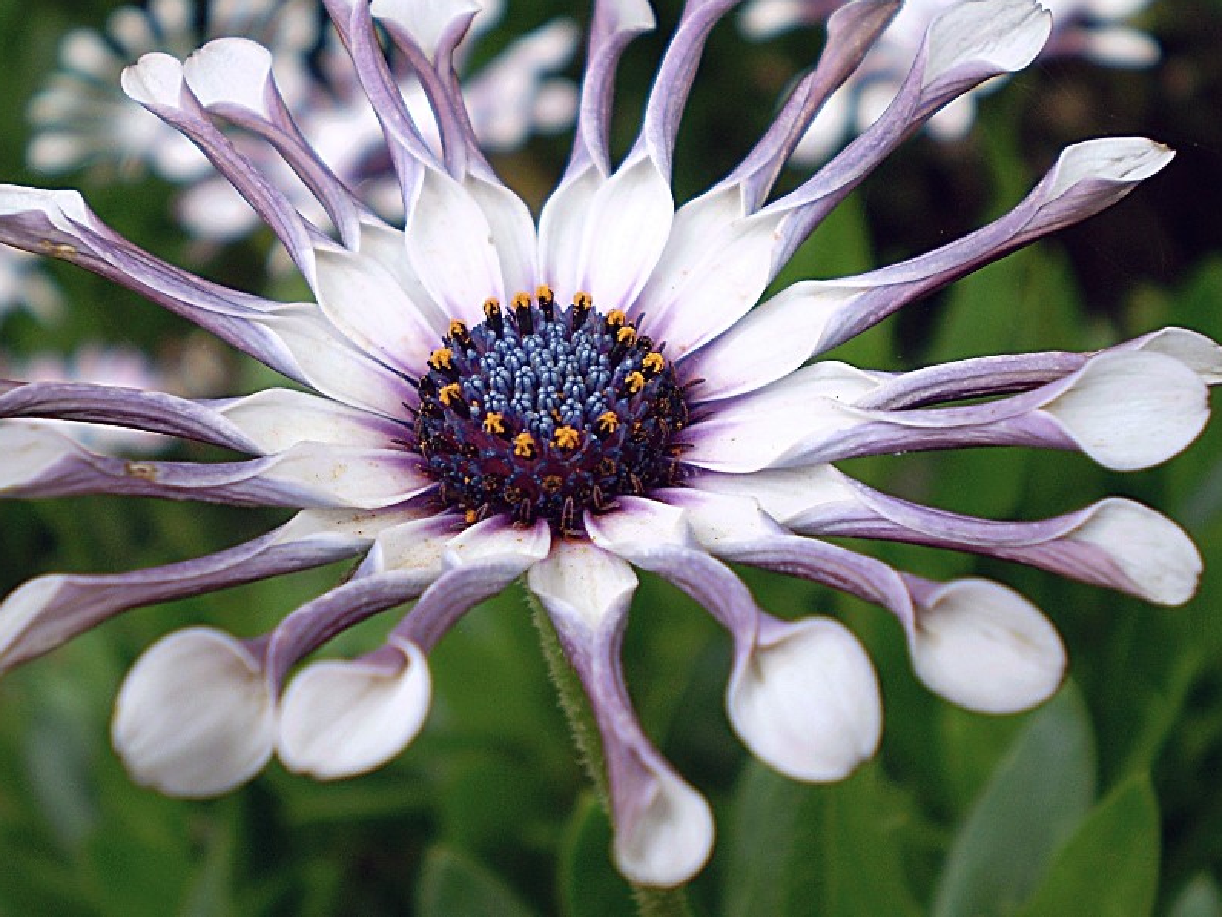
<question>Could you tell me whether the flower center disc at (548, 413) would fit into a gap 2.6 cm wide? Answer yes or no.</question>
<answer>yes</answer>
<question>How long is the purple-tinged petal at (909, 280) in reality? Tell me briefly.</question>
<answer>2.5 cm, roughly.</answer>
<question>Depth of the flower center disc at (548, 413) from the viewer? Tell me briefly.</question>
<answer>Its depth is about 11.7 cm.</answer>
